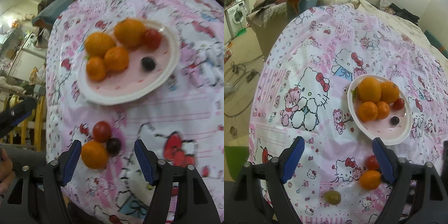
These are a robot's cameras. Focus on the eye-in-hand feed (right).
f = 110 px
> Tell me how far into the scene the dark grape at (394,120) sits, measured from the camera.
0.244 m
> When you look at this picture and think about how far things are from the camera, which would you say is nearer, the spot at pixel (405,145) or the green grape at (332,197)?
the green grape at (332,197)
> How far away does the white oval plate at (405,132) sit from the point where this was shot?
0.224 m
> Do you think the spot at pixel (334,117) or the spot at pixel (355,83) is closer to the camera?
the spot at pixel (334,117)
